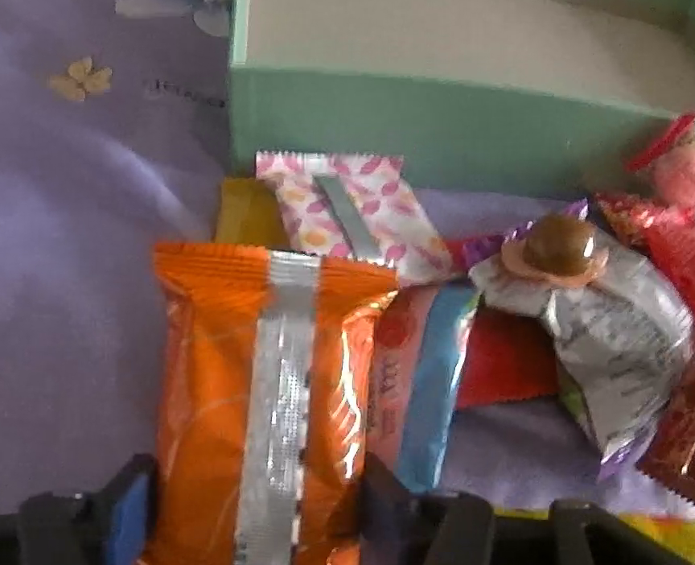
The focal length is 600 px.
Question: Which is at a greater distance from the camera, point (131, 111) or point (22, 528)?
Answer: point (131, 111)

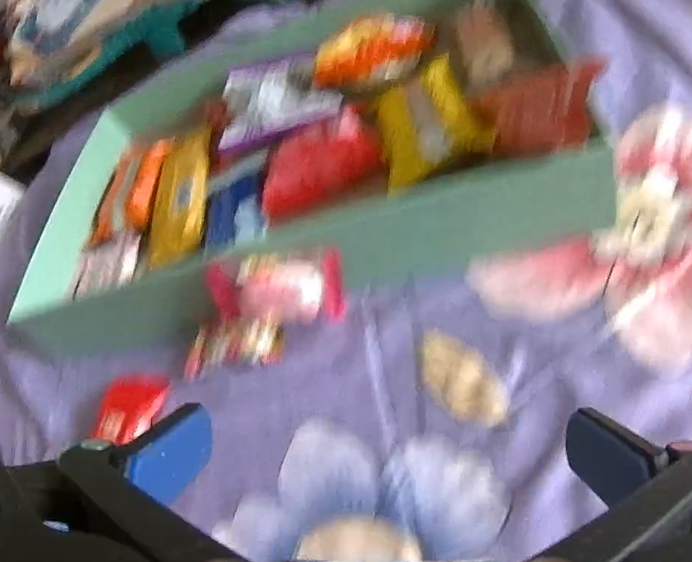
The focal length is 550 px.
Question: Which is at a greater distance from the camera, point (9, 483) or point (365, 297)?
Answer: point (365, 297)

